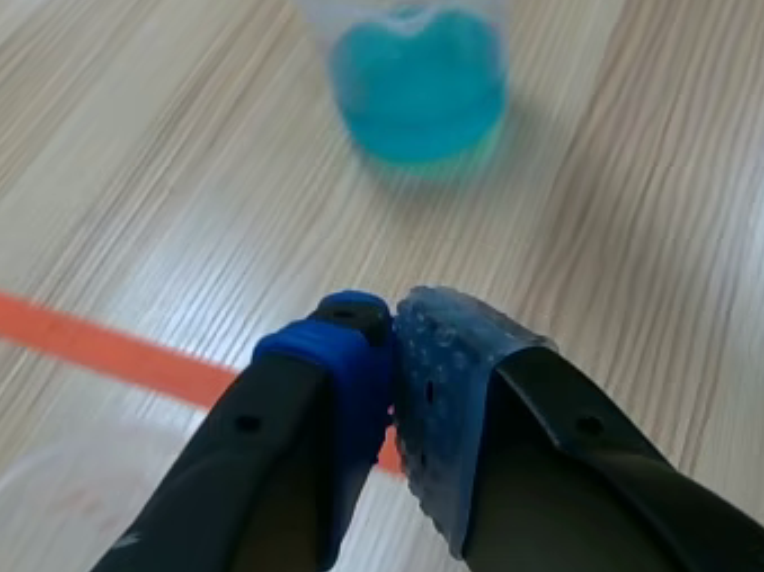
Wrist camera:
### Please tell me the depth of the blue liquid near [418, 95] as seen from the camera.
It's roughly 35.6 centimetres from the lens.

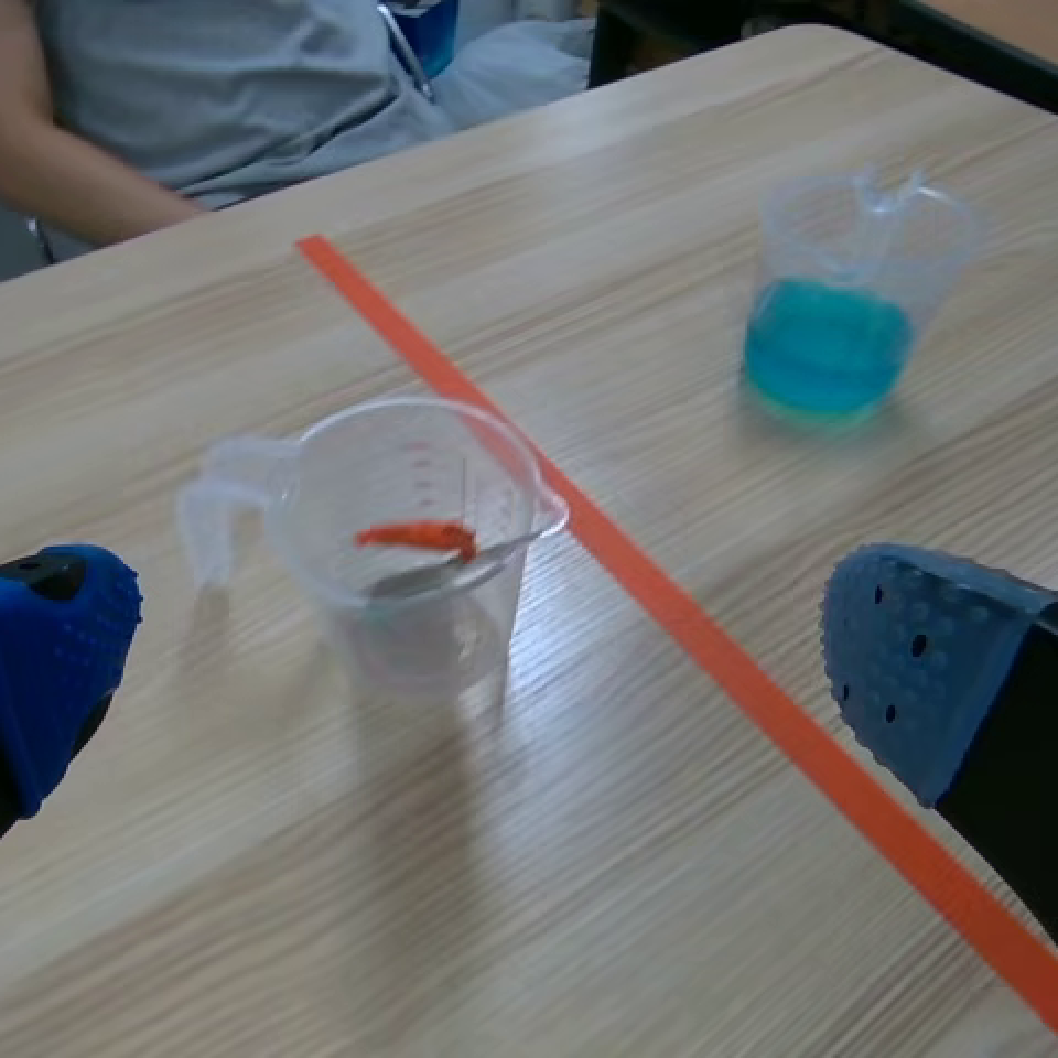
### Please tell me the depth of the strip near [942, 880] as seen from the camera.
It's roughly 29.2 centimetres from the lens.

